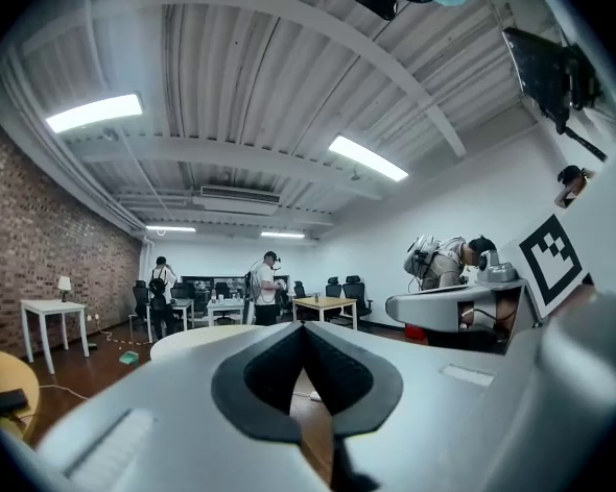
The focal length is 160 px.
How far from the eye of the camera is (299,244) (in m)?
5.38

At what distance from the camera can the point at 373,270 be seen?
3.33 meters

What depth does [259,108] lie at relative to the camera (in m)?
1.35

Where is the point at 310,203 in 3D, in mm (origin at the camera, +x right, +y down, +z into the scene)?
(66, -1037, 3758)

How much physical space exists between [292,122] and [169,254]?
4776 millimetres

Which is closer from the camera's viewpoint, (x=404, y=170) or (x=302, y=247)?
(x=404, y=170)

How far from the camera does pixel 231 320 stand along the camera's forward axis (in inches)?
156.01

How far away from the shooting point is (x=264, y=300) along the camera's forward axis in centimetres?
223.6

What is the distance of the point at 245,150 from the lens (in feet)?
5.97

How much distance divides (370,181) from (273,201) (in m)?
1.94

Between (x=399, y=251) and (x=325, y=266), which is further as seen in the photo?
(x=325, y=266)

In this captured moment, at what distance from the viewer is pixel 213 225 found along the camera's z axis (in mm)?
4255

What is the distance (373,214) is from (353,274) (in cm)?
156.0

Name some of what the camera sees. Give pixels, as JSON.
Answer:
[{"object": "table", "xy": [204, 341]}]

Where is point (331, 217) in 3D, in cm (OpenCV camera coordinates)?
(68.1, -83.2, 446.8)

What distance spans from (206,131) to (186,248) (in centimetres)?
376.0

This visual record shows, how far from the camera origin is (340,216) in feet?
13.94

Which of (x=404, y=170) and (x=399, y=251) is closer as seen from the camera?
(x=404, y=170)
